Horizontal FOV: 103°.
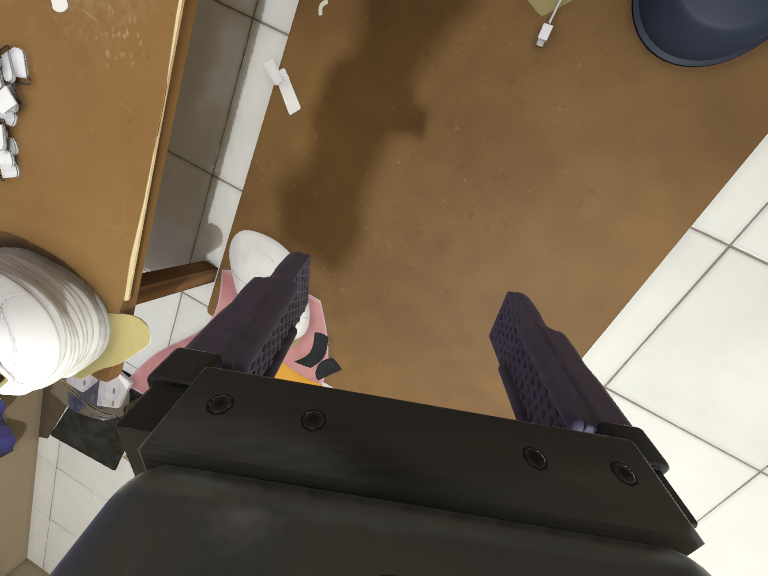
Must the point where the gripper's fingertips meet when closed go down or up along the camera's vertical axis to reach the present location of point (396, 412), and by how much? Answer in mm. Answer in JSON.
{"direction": "down", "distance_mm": 21}

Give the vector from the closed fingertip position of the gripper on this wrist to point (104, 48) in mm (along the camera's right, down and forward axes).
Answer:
(-309, -261, 175)

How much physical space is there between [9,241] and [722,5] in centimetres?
99.6

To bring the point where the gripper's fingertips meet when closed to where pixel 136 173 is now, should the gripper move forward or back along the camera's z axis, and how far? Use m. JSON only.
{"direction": "forward", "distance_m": 0.204}

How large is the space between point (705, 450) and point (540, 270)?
0.457 meters

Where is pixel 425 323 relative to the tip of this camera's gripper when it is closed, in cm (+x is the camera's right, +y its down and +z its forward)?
(7.6, 6.9, 48.2)

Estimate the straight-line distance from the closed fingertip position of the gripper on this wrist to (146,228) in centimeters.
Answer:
39.8

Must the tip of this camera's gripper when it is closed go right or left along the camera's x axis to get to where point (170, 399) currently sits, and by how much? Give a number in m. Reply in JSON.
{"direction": "left", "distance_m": 0.058}

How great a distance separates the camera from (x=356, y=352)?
0.689 metres

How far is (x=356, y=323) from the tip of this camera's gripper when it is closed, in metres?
0.528

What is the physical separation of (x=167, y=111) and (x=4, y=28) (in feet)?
0.720

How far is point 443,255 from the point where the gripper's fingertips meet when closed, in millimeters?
457

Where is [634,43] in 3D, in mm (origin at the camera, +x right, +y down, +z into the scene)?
(370, -362, 454)

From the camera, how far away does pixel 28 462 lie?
3.531ft

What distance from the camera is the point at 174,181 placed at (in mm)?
694

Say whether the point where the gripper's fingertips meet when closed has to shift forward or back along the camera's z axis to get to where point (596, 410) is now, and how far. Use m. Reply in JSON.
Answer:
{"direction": "back", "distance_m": 0.067}

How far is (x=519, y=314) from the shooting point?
0.131 metres

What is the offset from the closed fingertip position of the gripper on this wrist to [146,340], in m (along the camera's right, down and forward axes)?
(-0.332, 0.067, 0.263)

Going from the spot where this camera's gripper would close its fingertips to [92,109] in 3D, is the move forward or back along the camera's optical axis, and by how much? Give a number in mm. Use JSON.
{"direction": "forward", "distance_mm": 197}

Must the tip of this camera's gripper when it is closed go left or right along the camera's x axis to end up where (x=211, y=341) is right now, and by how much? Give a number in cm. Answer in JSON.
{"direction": "left", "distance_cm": 5.8}
